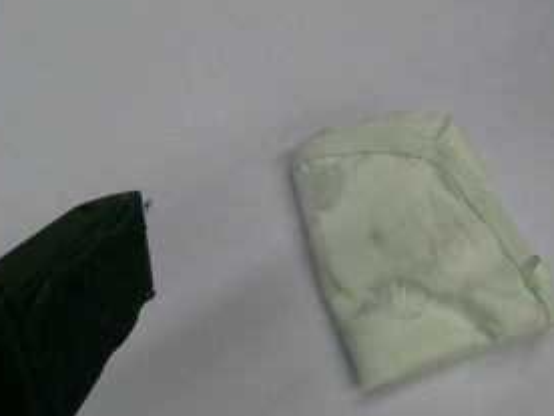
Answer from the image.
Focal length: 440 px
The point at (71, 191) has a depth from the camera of 8.2 in.
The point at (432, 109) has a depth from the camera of 10.6 in.
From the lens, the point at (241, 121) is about 9.5 in away.
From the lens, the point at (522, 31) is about 12.7 in away.
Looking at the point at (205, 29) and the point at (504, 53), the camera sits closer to the point at (205, 29).
